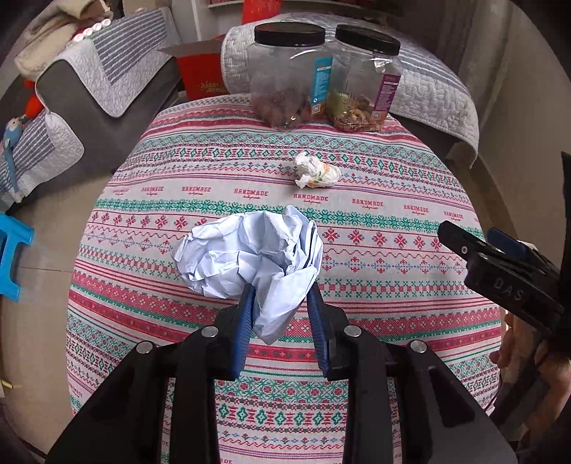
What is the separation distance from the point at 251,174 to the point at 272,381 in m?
0.234

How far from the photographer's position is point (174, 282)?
21.1cm

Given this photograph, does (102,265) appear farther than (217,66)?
No

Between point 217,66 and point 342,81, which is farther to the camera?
point 217,66

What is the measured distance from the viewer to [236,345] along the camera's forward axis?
0.238ft

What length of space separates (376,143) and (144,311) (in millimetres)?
383

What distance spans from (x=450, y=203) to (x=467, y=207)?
4.1 cm

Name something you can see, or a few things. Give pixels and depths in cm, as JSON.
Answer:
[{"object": "purple label", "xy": [386, 94], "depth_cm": 24.5}, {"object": "teal label", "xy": [321, 82], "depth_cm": 25.0}]

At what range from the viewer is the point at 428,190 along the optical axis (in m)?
0.265

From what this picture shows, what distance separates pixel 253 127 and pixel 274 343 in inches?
11.50

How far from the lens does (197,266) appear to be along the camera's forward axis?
117 millimetres

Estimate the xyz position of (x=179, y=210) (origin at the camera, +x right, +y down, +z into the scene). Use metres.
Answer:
(-0.123, -0.031, 0.246)

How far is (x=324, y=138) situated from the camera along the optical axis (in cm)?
29.4

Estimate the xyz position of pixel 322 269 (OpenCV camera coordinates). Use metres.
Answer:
(0.042, 0.034, 0.219)

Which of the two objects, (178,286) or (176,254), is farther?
(178,286)

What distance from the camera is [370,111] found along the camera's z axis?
27.5 cm

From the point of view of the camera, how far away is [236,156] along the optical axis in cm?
28.5

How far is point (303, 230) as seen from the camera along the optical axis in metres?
0.120
